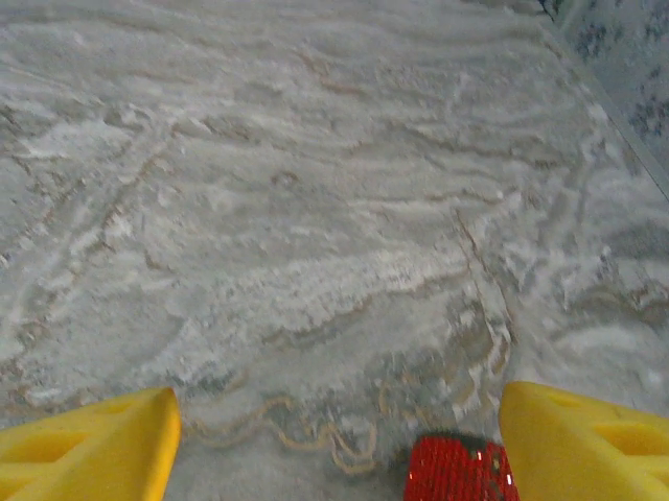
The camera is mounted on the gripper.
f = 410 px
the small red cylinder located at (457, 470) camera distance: 4.9 inches
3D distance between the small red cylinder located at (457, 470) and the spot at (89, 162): 9.0 inches
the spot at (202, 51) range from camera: 11.3 inches
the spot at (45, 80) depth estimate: 10.0 inches
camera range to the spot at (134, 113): 9.7 inches
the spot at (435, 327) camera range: 7.4 inches
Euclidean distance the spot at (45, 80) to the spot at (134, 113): 2.6 inches
